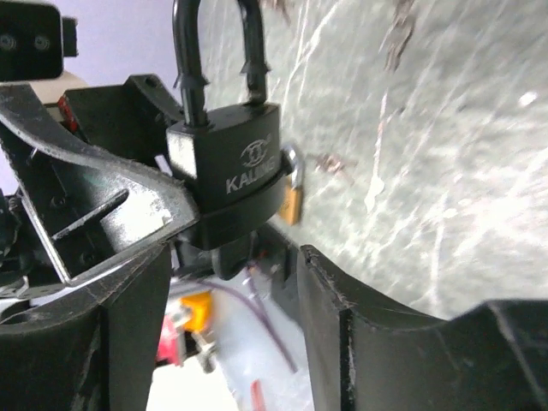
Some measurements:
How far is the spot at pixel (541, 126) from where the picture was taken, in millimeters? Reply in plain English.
The camera is separated from the spot at pixel (541, 126) by 229 mm.
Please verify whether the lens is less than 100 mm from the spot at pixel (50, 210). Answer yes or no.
No
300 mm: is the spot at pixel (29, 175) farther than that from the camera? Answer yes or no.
No
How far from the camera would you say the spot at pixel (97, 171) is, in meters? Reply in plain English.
The distance from the camera to the spot at pixel (97, 171) is 0.155 m.
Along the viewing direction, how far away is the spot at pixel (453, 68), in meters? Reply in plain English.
Looking through the camera, the spot at pixel (453, 68) is about 0.272 m away.
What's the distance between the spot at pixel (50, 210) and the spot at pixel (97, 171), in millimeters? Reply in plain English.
A straight line from the spot at pixel (50, 210) to the spot at pixel (97, 171) would be 35 mm long.
